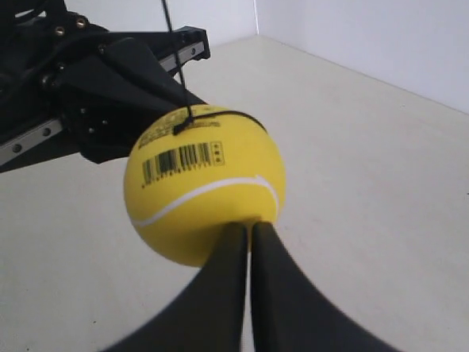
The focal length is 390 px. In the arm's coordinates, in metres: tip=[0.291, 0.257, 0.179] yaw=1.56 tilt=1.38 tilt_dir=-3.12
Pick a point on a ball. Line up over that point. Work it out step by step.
Ball: at (204, 183)
Spot straight below the gripper: (251, 249)
Error right in the picture ≈ -0.010 m
Error up in the picture ≈ 0.002 m
Picture right, in the arm's axes = (cos(yaw), sin(yaw)) = (cos(1.56), sin(1.56)) = (0.011, 1.000)
Picture up, in the arm's axes = (-sin(yaw), cos(yaw)) = (-1.000, 0.011)
Move = error right × picture right + error up × picture up = -0.010 × (0.011, 1.000) + 0.002 × (-1.000, 0.011) = (-0.002, -0.010) m
New position = tip + move = (0.291, 0.257) + (-0.002, -0.010) = (0.289, 0.247) m
Length of the move = √((-0.002)² + (-0.010)²) = 0.010 m
Lined up before the move (within 0.02 m)? 0.010 < 0.02, so yes
